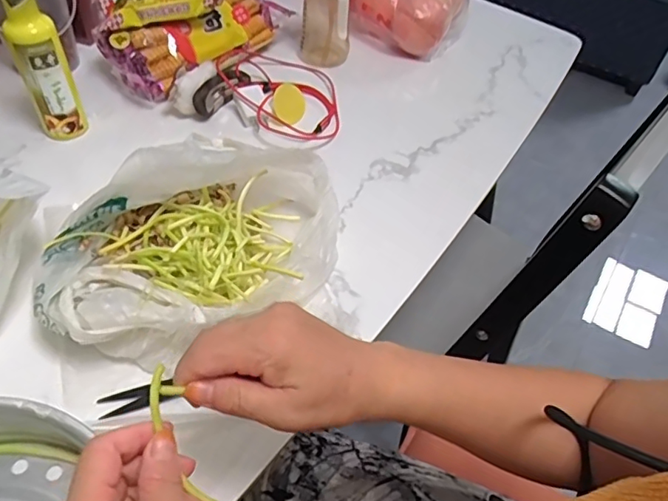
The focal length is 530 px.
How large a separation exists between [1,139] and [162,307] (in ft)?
1.263

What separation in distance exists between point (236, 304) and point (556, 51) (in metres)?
0.719

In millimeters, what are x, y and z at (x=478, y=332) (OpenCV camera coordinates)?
(171, 97, 625)

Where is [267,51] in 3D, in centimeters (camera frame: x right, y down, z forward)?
(-10.4, -30.9, 82.1)

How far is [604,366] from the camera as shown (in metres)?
1.387

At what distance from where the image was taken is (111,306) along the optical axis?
431mm

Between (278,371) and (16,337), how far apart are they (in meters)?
0.323

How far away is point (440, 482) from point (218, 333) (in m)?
0.369

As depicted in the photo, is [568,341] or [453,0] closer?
[453,0]

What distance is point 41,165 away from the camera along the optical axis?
2.350 feet

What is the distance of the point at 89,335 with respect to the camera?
1.385 feet

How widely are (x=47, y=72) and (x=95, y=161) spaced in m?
0.161

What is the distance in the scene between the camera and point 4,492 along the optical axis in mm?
394

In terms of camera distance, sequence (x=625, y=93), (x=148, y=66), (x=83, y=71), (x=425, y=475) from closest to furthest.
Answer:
1. (x=425, y=475)
2. (x=148, y=66)
3. (x=83, y=71)
4. (x=625, y=93)

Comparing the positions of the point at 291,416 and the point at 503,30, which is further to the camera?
the point at 503,30

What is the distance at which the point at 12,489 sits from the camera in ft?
1.296

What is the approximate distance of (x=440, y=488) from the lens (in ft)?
1.763

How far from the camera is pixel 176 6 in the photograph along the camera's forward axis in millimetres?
688

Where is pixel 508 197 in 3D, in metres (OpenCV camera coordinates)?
(0.541, -0.164, 1.645)

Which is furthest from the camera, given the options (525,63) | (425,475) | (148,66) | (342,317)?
(525,63)

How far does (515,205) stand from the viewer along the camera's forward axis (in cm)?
167.0

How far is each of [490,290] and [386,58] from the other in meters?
0.473

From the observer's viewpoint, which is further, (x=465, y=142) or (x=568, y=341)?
(x=568, y=341)
